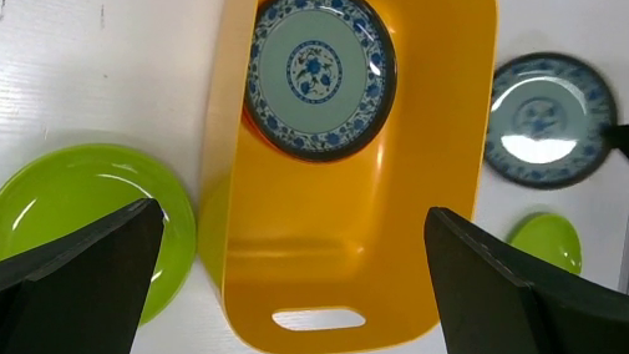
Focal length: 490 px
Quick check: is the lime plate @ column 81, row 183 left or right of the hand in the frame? left
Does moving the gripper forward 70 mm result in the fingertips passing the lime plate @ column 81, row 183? No
